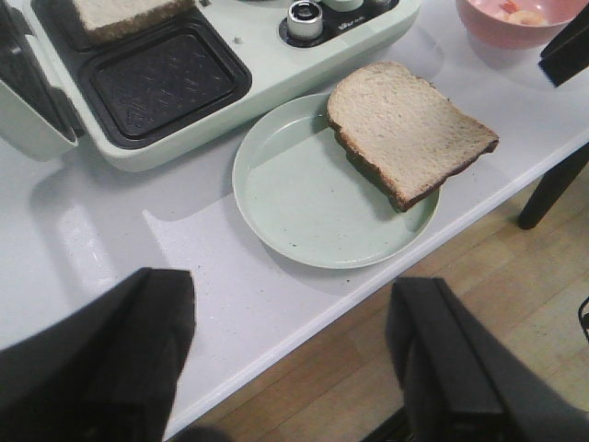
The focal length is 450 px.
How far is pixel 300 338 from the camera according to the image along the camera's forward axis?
0.36 m

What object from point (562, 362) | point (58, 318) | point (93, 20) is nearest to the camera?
point (58, 318)

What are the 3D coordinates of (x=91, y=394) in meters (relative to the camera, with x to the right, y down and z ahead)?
(-0.033, 0.032, 0.075)

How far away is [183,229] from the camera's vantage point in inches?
15.88

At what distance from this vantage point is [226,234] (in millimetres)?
400

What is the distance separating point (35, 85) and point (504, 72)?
0.45 m

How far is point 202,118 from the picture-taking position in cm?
38.7

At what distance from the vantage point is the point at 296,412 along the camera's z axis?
1.02 meters

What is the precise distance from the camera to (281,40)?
0.43 meters

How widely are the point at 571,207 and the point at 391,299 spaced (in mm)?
1378

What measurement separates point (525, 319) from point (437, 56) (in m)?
0.87

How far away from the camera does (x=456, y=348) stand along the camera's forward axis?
0.277ft

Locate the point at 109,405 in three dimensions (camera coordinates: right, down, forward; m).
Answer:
(-0.030, 0.033, 0.074)

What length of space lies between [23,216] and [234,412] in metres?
0.78

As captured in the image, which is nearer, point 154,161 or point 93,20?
point 154,161

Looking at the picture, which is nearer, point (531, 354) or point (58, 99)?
point (58, 99)

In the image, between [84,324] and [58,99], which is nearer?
[84,324]

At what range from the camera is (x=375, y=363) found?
1069mm

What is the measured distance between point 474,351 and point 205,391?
11.75 inches

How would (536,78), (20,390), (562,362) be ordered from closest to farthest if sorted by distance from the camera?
(20,390) < (536,78) < (562,362)

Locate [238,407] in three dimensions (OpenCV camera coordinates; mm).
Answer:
(-128, 469, 1031)

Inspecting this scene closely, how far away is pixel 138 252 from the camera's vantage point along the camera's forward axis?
1.293ft

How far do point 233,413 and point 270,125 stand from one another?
32.15 inches
